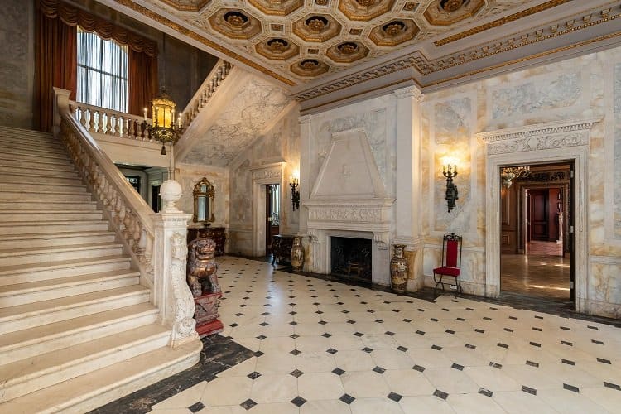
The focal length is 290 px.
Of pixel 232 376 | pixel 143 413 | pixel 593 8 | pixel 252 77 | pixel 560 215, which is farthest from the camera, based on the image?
pixel 560 215

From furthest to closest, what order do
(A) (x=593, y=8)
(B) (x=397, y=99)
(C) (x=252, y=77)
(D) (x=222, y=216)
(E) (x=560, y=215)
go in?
(E) (x=560, y=215), (D) (x=222, y=216), (C) (x=252, y=77), (B) (x=397, y=99), (A) (x=593, y=8)

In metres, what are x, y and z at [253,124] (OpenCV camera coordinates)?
(-1.68, -2.45, 8.53)

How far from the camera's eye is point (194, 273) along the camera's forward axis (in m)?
3.50

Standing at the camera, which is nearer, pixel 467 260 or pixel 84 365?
pixel 84 365

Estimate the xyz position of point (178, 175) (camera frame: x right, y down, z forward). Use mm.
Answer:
(-4142, -974, 9016)

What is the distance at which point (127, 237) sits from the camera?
3.78 meters

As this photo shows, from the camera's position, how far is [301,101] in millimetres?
7516

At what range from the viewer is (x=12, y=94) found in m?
7.52

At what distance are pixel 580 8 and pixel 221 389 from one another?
6713mm

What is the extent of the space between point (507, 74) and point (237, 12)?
4737mm

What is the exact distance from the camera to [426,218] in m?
5.92

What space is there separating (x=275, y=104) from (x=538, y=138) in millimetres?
6098

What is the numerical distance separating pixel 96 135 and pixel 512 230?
44.4 feet

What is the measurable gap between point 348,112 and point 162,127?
387cm

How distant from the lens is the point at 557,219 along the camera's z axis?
44.4 ft

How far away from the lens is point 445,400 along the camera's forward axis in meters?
2.39

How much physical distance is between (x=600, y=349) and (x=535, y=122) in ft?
11.2

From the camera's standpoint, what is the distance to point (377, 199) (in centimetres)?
589

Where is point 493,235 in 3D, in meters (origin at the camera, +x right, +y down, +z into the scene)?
(3.30, 0.52, 5.20)

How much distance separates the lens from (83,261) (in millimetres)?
3410

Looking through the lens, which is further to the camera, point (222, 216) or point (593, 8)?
point (222, 216)

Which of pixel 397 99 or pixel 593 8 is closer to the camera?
pixel 593 8
